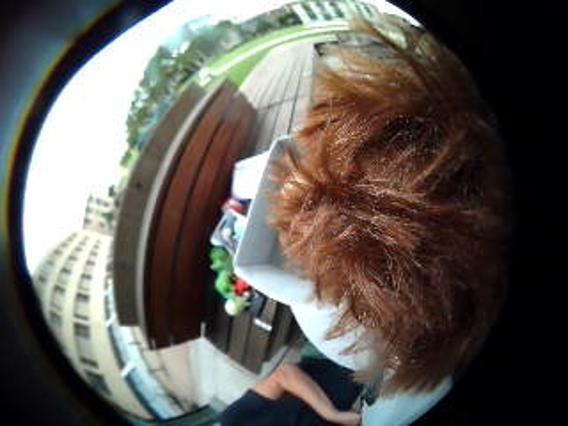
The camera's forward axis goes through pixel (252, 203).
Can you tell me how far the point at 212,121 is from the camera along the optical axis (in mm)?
1026

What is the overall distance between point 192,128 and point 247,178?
581mm

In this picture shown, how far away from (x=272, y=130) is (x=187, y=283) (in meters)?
1.429

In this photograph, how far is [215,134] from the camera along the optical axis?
1.054m

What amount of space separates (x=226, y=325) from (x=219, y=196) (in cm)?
99.1

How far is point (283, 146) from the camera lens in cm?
36.7

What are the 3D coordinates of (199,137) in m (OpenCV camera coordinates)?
(-0.408, -0.517, 0.962)

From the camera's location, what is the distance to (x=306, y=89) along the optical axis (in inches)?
44.03

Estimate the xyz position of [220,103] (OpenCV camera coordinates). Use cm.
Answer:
(-28.9, -92.6, 107.3)

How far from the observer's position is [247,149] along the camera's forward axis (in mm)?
1203

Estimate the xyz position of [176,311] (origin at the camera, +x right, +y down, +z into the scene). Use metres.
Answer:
(-0.574, 0.819, 0.780)

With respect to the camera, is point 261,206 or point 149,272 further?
point 149,272

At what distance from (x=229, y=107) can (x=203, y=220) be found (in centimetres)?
107.9

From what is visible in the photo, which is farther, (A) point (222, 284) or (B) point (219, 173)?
(B) point (219, 173)

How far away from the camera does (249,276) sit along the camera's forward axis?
28.0cm

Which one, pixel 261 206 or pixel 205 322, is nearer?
pixel 261 206

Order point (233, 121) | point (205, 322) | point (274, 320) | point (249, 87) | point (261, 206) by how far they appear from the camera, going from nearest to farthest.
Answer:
point (261, 206) < point (274, 320) < point (205, 322) < point (233, 121) < point (249, 87)

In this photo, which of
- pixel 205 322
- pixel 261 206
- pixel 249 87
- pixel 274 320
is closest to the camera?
pixel 261 206

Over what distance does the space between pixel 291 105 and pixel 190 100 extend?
985 mm

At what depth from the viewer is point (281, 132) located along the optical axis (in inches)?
41.66

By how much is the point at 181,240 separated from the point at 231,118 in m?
1.145

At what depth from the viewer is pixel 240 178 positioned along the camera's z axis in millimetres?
1069

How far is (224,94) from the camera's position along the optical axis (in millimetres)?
1094
